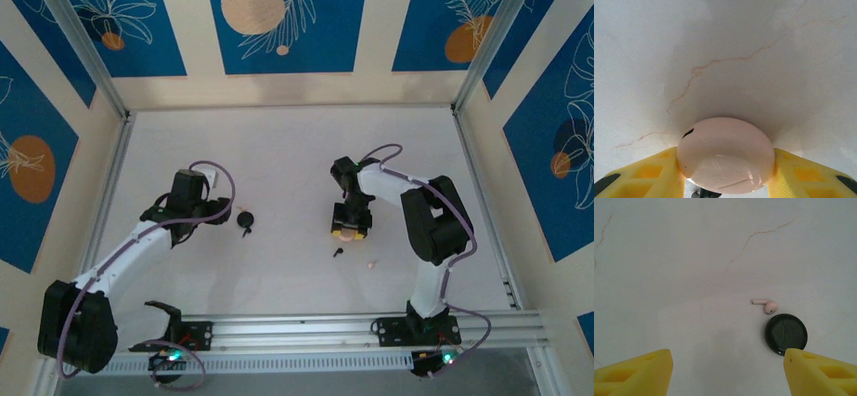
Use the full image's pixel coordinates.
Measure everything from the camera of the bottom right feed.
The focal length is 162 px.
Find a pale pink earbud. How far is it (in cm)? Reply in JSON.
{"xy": [767, 306], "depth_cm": 20.1}
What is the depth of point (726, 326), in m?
0.201
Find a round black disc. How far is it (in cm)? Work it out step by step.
Pixel: (786, 334)
Opposite edges: (765, 340), (805, 327)
Span in the image = sqrt((805 - 765)^2 + (340 - 327)^2) = 42 px
Actual span ≈ 4.9 cm
Distance = focal length * actual span / span in the image = 162 * 4.9 / 42 = 18.9 cm
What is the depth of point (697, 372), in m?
0.188
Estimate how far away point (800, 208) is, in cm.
24.7
